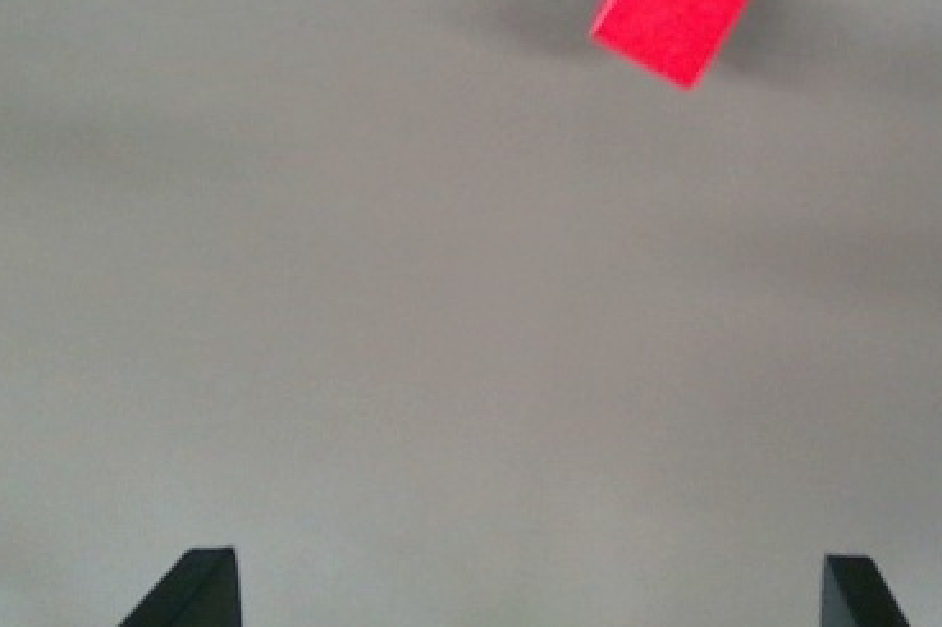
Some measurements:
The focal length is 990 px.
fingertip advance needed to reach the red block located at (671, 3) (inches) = 10.4
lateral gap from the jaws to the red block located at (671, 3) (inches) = right: 1.6
